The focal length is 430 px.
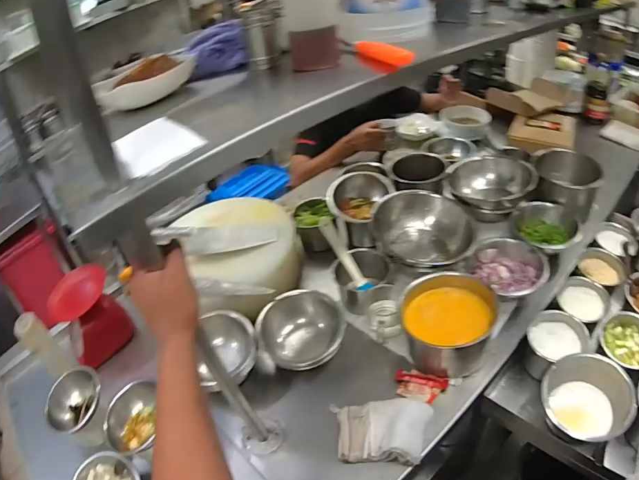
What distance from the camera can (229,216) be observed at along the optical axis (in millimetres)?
1010

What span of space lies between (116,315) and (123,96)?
500mm

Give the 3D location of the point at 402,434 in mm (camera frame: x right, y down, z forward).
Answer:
(118, 295, 591)

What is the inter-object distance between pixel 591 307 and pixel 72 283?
1092mm

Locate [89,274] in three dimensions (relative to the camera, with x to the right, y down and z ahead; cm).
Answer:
(-50.6, 7.1, 82.7)

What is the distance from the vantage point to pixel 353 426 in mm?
648

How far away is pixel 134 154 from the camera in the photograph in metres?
0.41

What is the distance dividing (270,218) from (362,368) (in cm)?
40.8

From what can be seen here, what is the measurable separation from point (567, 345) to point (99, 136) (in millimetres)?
798

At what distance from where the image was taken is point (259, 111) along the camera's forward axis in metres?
0.62

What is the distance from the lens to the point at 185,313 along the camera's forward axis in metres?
0.42

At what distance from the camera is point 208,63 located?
1.991 ft

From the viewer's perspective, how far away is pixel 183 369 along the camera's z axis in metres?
0.40

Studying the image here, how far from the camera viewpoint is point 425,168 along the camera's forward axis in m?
1.07

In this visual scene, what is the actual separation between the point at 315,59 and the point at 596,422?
776mm

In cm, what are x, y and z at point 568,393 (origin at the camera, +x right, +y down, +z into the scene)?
(49.0, 31.2, 70.8)

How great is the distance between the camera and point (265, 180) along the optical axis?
82.57 inches
